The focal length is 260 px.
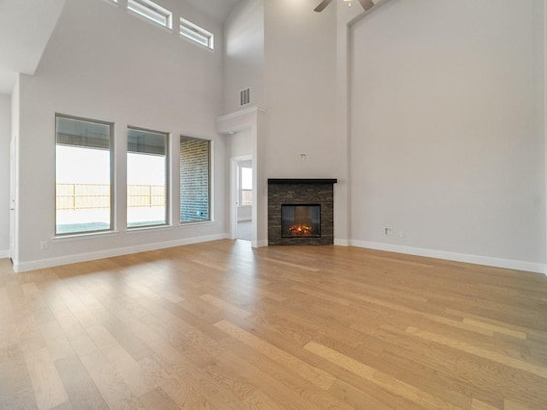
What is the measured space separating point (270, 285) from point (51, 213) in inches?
156

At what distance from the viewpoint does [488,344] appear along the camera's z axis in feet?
6.47

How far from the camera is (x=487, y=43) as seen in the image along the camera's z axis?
13.3 ft

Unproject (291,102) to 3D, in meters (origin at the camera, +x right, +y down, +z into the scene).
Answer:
(0.44, -2.40, 6.11)

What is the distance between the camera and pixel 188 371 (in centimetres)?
178

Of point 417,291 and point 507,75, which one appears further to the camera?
point 507,75

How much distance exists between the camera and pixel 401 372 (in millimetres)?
1687

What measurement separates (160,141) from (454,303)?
6119mm

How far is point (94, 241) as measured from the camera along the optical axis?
5.06m

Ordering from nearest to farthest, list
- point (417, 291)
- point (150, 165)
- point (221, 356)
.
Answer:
point (221, 356) < point (417, 291) < point (150, 165)

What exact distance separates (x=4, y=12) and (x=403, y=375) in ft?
15.8

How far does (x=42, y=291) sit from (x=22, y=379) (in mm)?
2081

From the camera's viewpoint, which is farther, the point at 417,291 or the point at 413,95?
the point at 413,95

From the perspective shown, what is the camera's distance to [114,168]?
5.36 m

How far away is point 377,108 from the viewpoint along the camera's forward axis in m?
5.38

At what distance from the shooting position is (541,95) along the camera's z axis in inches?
142

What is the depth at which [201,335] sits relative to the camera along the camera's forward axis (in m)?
2.24

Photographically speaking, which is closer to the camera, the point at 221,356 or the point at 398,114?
the point at 221,356

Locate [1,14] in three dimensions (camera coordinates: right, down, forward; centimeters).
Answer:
(-276, -194, 283)

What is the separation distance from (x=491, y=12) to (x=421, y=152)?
2343 mm

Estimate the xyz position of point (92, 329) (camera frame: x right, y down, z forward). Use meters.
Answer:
(-1.58, 1.10, 2.39)

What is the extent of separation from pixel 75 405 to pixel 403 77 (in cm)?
620

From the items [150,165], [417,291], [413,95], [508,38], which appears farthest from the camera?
[150,165]
